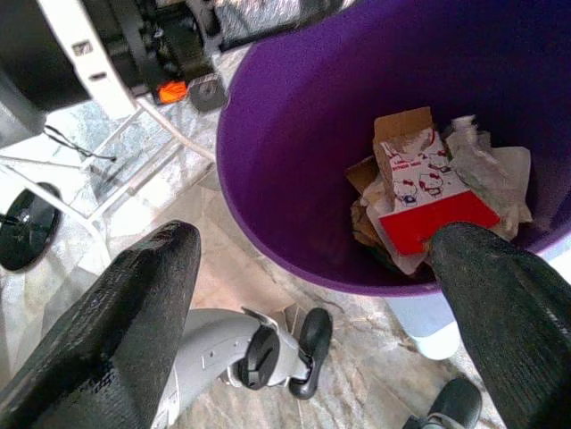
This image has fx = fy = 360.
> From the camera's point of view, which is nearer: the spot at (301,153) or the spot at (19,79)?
It's the spot at (19,79).
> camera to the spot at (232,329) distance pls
Maybe 38.7 centimetres.
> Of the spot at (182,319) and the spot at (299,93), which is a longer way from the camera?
It would be the spot at (299,93).
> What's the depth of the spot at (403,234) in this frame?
Roughly 43.1 centimetres.
